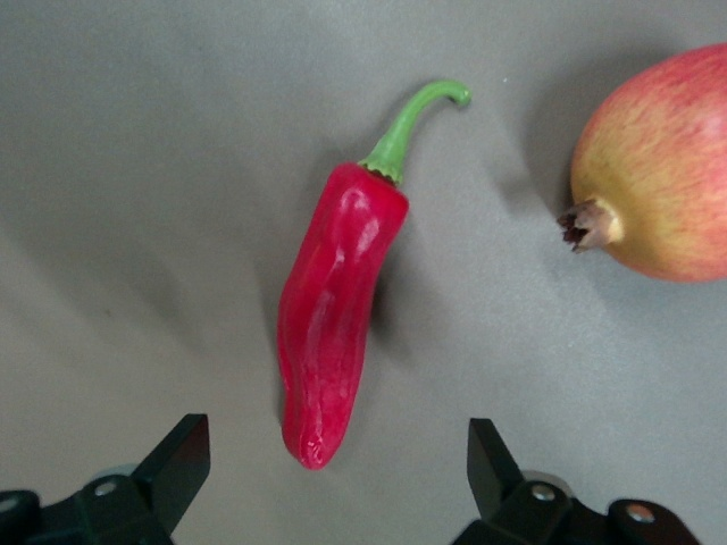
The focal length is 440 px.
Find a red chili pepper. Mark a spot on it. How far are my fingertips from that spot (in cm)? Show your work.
Where the fingertips would meet: at (339, 443), depth ≈ 16.4 cm
Red chili pepper: at (324, 311), depth ≈ 15.7 cm
Forward = object depth - fingertip depth = 15.7 - 16.4 = -0.7 cm
Right of the fingertips ≈ -0.5 cm
Down from the fingertips ≈ -5.0 cm
Total distance = √(forward² + right² + down²) = √((-0.7)² + (-0.5)² + (-5.0)²) = 5.1 cm
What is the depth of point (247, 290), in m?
0.197
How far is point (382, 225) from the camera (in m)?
0.151
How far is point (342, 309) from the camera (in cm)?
15.7
